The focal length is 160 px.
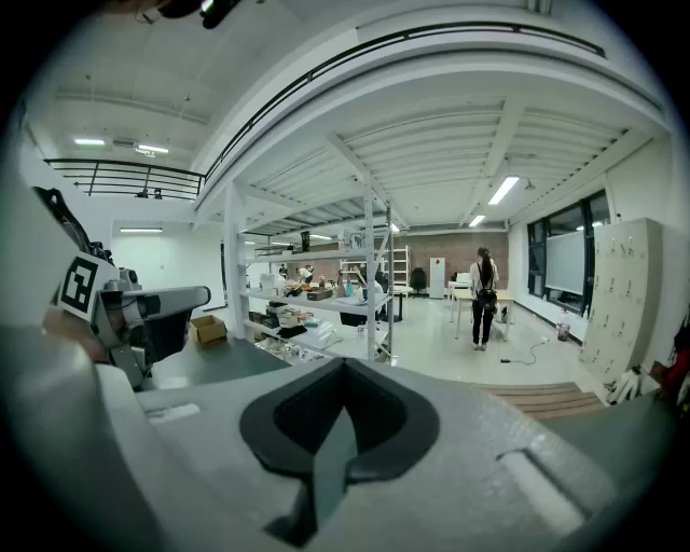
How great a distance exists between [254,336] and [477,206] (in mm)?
5686

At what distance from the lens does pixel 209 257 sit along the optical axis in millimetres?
4122

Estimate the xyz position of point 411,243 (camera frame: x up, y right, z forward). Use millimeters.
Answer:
(1232, 2333, 5566)

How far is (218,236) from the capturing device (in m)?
4.290

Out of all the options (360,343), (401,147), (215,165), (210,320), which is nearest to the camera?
(360,343)

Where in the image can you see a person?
[481, 298]

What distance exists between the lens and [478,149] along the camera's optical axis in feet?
4.905

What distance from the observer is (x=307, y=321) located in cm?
192.7

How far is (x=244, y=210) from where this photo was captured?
81.18 inches

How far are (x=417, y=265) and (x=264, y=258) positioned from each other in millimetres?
5191

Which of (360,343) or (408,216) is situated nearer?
(360,343)

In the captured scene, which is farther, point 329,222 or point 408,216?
point 408,216

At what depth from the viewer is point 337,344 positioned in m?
1.443

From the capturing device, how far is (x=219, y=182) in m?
2.110

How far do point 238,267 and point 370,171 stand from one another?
2515mm

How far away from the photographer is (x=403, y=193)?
3.164 metres

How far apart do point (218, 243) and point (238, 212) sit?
3380 mm

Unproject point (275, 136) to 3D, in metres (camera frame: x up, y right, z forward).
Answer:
(1.470, -0.735, 1.309)
